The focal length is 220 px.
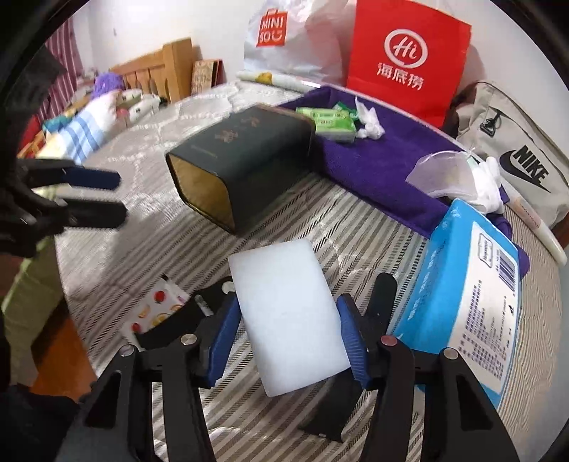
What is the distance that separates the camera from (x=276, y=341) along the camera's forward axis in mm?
103

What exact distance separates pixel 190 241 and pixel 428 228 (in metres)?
0.221

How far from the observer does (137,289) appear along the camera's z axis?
0.147 metres

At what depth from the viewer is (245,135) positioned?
0.157m

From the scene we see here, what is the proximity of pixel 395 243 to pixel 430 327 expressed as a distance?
4.37 inches

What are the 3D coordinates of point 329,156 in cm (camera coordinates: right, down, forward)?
(4.0, -8.4, 20.3)

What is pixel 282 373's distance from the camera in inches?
3.73

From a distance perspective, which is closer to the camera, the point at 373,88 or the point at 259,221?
the point at 259,221

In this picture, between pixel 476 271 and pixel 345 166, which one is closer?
pixel 476 271

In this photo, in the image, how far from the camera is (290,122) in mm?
176

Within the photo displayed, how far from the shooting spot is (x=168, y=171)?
0.744 ft

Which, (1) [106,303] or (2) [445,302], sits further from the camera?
(1) [106,303]

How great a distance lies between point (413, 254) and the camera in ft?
0.587

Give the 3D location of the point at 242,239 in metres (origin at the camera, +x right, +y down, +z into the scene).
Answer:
(-0.038, -0.002, 0.178)

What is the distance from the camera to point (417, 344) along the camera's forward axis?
8.3cm

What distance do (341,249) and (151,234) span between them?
173mm

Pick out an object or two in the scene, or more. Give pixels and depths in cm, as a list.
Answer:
- blue tissue pack (469, 295): 9.2 cm
- white sponge block (288, 316): 11.0 cm

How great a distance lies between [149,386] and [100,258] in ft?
0.562
